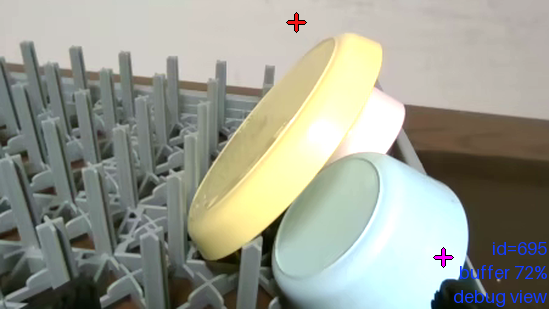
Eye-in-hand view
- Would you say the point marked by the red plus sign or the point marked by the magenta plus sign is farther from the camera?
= point marked by the red plus sign
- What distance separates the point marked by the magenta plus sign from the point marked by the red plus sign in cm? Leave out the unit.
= 44.0
